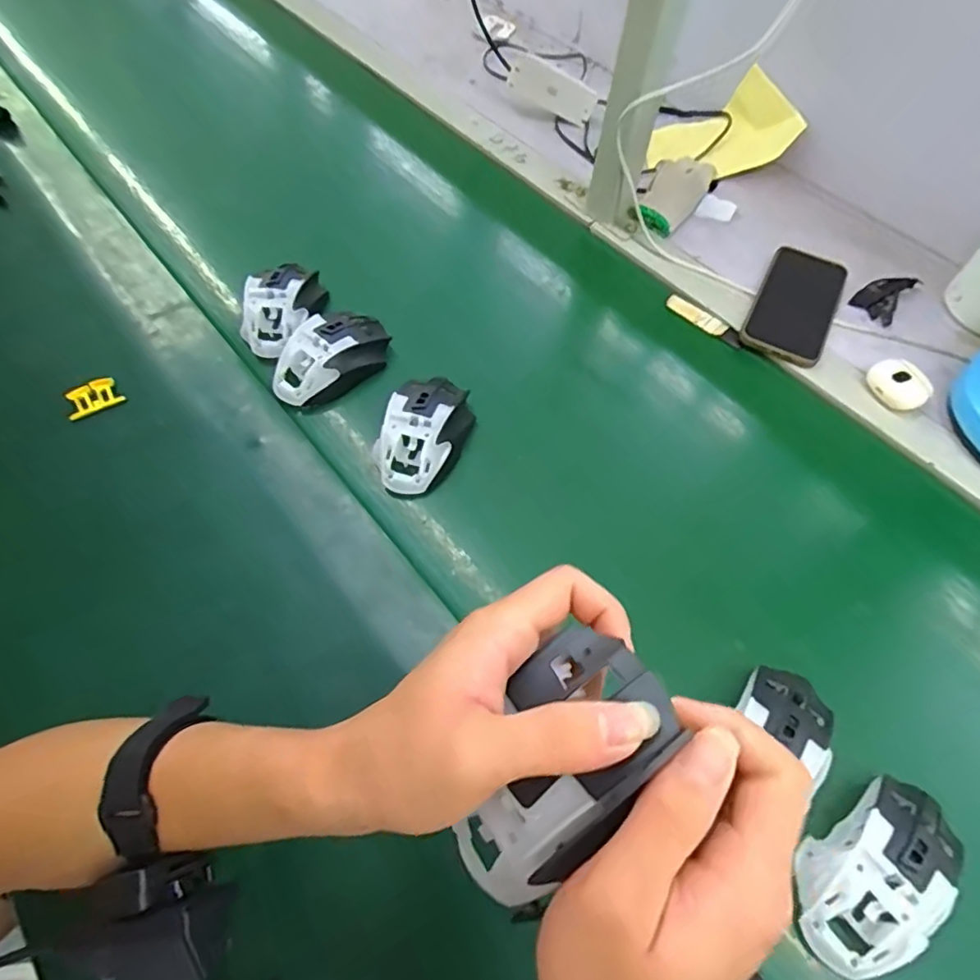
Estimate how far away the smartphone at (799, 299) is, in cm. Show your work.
Opposite edges: (814, 255), (775, 355)
Real size across the line of sight ≈ 10.9 cm
Size in pixels = √((814 - 775)² + (355 - 255)²) = 107 px
Focal length ≈ 590 px
Depth = focal length · real size / size in pixels = 590 · 10.9 / 107 = 60.1 cm
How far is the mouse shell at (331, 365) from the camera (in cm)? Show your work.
Opposite edges: (273, 392), (379, 322)
Real size across the line of sight ≈ 11.4 cm
Size in pixels = √((379 - 273)² + (392 - 322)²) = 127 px
Depth = focal length · real size / size in pixels = 590 · 11.4 / 127 = 53.0 cm
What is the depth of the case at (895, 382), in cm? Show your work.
Opposite edges: (877, 363), (921, 407)
Real size across the line of sight ≈ 5.7 cm
Size in pixels = √((921 - 877)² + (407 - 363)²) = 62 px
Depth = focal length · real size / size in pixels = 590 · 5.7 / 62 = 54.2 cm
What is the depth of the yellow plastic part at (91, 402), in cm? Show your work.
Opposite edges: (68, 418), (125, 396)
Real size across the line of sight ≈ 5.2 cm
Size in pixels = √((125 - 68)² + (418 - 396)²) = 61 px
Depth = focal length · real size / size in pixels = 590 · 5.2 / 61 = 50.3 cm
